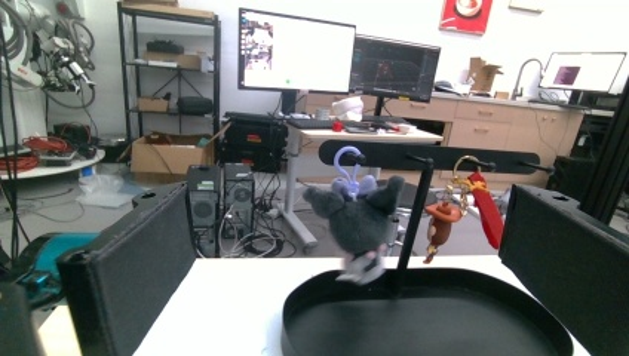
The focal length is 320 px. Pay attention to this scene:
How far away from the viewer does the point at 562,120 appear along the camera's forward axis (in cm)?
291.6

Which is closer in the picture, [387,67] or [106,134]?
[387,67]

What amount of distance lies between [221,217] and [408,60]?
4.435 ft

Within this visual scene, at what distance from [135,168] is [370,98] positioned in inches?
71.98

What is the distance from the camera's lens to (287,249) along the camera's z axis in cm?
167.4

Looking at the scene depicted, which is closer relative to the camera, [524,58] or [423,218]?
[423,218]

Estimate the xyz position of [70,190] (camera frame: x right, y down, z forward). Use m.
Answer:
(-1.614, 0.085, 2.112)

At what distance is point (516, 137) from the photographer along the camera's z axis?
9.493 feet

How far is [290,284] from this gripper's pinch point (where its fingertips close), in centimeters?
31.9

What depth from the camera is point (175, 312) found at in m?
0.337

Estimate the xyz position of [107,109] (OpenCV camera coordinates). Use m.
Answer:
(-1.792, -0.595, 2.768)

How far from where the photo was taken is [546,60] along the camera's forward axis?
3.293 meters

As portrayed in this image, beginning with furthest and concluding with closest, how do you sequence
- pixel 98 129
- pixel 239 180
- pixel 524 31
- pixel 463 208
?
pixel 524 31 > pixel 98 129 > pixel 239 180 > pixel 463 208

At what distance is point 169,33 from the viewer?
107.83 inches

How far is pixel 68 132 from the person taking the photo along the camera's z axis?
2518mm

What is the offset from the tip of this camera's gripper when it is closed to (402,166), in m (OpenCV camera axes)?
(0.079, -0.018, 0.210)

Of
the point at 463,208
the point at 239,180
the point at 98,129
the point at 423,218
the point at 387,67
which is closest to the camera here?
the point at 463,208

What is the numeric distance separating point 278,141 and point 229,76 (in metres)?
0.762

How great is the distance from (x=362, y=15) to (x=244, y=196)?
2.092m

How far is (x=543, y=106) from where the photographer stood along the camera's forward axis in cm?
285.2

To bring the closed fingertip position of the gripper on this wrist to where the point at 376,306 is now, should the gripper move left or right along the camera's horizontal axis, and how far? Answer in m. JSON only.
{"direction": "right", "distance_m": 0.062}

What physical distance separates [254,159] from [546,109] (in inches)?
103.93

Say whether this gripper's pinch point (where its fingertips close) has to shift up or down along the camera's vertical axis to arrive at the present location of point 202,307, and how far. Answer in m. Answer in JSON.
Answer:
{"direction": "down", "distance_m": 0.133}

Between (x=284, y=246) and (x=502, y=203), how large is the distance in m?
1.634

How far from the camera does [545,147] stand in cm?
296.9

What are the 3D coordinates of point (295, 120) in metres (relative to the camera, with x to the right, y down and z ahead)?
(-0.094, -0.284, 1.609)
